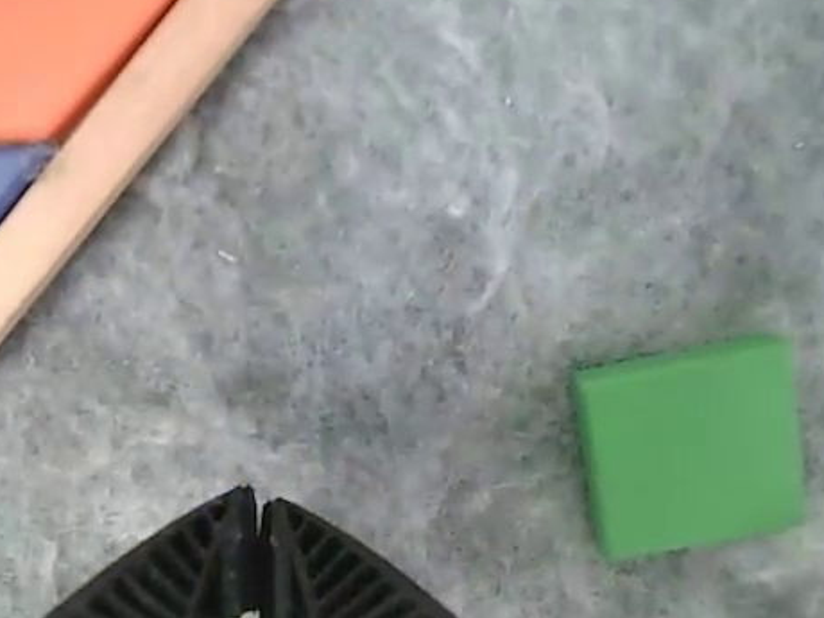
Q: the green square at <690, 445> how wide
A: ~3.7cm.
